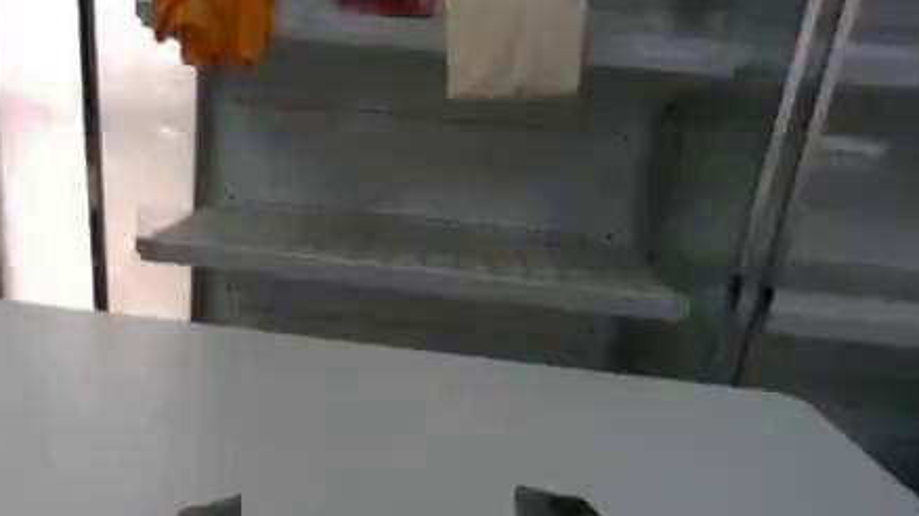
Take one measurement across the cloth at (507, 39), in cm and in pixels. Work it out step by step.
True span ≈ 19.3 cm
Edge pixels: (447, 39), (584, 39)
Span in pixels = 584 − 447 = 137 px
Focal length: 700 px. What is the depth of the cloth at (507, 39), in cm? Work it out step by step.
Depth = focal length × true span ÷ span in pixels = 700 × 19.3 ÷ 137 = 98.6 cm
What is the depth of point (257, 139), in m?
1.445
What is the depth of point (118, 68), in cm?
165.3
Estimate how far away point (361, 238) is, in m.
1.274
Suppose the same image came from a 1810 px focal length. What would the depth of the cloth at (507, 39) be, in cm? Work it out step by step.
Depth = focal length × true span ÷ span in pixels = 1810 × 19.3 ÷ 137 = 255.0 cm
